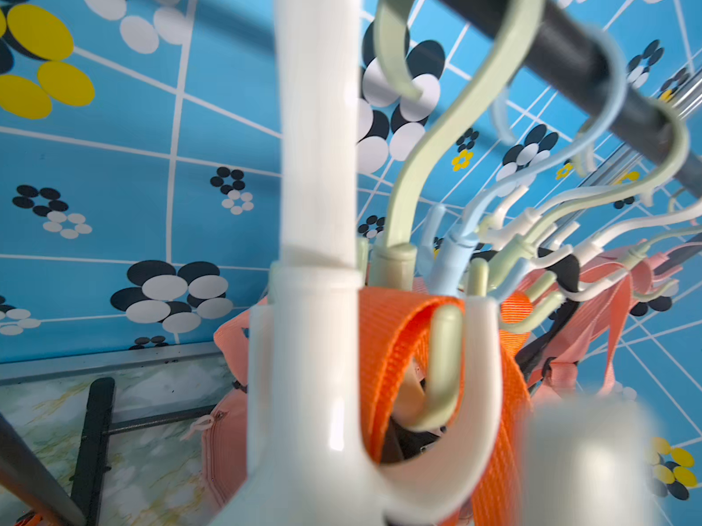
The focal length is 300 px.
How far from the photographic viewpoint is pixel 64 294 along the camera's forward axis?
39.1 centimetres

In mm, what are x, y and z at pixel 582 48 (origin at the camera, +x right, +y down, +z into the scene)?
(73, -64, 89)

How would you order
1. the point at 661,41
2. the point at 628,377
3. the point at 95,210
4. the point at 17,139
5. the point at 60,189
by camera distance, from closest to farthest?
the point at 17,139 → the point at 60,189 → the point at 95,210 → the point at 661,41 → the point at 628,377

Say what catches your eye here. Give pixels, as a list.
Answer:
- white hook (314, 135)
- strap (390, 357)

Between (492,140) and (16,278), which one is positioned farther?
(492,140)

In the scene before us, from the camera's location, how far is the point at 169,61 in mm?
252

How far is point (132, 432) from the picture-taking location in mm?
438

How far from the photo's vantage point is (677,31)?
1.361ft

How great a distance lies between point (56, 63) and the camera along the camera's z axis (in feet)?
0.749

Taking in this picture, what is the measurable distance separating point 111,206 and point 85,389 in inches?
10.78

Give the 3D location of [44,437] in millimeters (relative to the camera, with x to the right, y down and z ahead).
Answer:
(-384, 203, 397)

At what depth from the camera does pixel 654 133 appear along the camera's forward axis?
13.5 centimetres

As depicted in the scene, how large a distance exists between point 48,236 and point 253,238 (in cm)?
21.5

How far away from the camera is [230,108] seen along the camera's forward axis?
29.8 cm

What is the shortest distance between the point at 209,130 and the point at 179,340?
0.384 meters

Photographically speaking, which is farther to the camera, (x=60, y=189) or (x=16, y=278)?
(x=16, y=278)

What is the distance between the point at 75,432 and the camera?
412mm

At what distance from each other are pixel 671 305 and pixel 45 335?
1037mm
